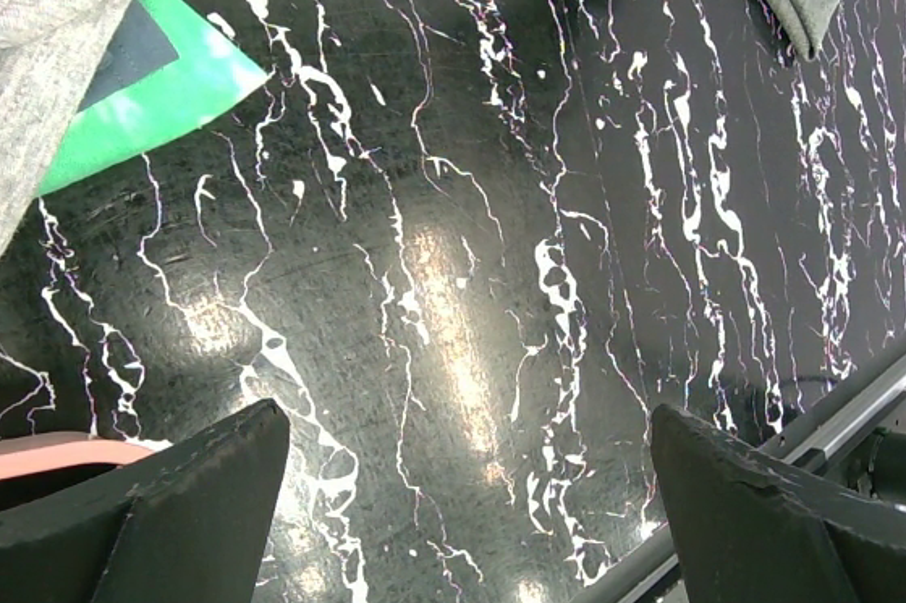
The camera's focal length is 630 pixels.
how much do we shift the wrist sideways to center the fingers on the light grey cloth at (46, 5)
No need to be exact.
Left by 12 centimetres.
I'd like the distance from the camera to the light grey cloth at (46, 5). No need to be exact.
17 centimetres.
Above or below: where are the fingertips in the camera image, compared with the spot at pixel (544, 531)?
Above.
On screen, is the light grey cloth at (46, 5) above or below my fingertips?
Above.
